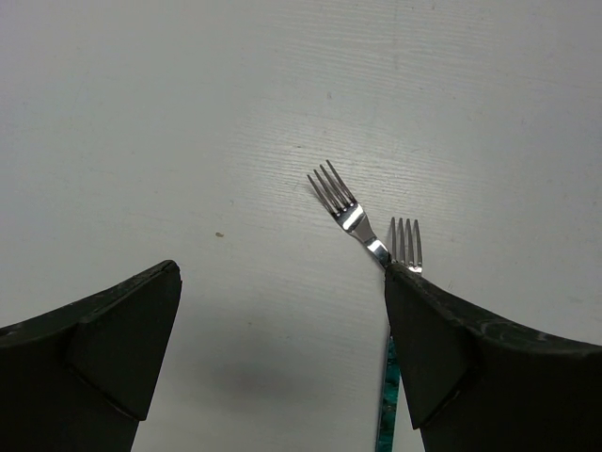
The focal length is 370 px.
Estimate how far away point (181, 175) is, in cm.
32.1
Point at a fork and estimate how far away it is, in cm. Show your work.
Position in the image: (340, 201)
Endpoints: (339, 225), (362, 209)
Apparent size = √((362 - 339)² + (225 - 209)²) = 28 px
Actual size ≈ 2.4 cm
Depth = focal length · actual size / apparent size = 370 · 2.4 / 28 = 31.7 cm
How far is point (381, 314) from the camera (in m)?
0.308
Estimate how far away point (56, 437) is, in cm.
7.8
